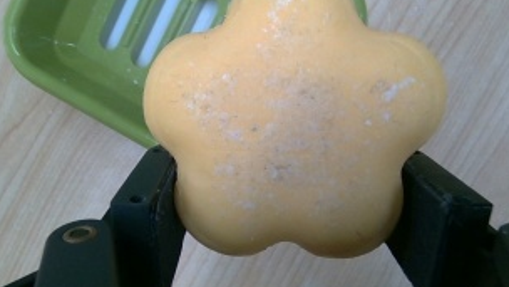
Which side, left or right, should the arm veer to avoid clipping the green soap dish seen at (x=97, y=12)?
right
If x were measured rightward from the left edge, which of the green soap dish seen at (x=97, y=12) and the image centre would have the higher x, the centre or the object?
the centre
